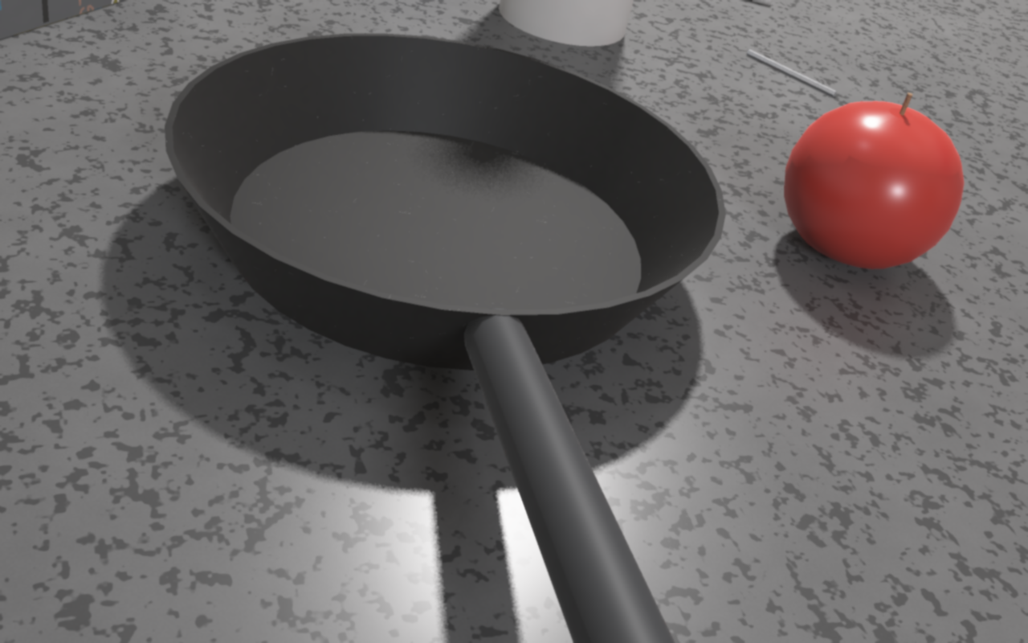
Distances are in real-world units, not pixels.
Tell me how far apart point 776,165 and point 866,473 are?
0.25 metres

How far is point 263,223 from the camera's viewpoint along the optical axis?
48.0 cm

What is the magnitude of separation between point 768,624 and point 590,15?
46.3cm

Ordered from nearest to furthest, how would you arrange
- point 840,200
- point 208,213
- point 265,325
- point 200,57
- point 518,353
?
point 518,353 < point 208,213 < point 265,325 < point 840,200 < point 200,57

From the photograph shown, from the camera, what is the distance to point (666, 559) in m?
0.37

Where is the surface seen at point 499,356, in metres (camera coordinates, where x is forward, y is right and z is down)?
(0.361, -0.005, 0.011)

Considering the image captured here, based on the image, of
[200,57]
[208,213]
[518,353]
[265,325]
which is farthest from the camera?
[200,57]

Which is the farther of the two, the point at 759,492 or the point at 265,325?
the point at 265,325

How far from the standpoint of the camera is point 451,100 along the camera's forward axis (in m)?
0.58

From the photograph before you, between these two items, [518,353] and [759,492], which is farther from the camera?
[759,492]

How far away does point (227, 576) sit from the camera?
1.084ft

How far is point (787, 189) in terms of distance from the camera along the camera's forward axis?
0.54 m

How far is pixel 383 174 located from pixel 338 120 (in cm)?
4.6

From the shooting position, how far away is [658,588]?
35.8 cm

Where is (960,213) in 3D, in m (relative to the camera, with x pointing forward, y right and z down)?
(0.623, 0.251, -0.061)

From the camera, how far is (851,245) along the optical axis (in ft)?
1.70

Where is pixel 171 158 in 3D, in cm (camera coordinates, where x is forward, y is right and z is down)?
(42.9, -13.3, -6.3)

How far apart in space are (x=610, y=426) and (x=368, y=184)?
0.593 feet

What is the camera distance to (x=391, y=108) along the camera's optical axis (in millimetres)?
569

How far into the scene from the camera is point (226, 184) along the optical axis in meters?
0.49

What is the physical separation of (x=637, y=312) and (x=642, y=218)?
0.10 meters

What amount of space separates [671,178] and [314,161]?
17.1cm
